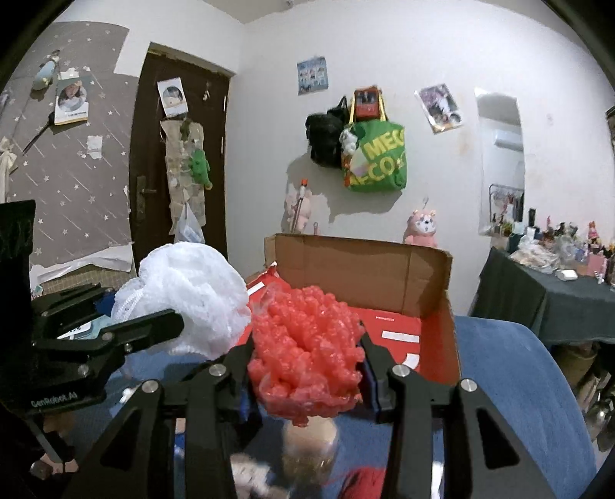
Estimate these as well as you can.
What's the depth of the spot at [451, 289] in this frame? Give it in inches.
46.9 in
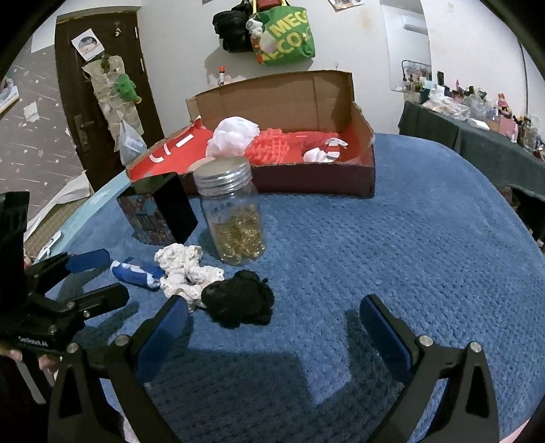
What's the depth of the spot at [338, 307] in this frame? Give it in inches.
4.9 in
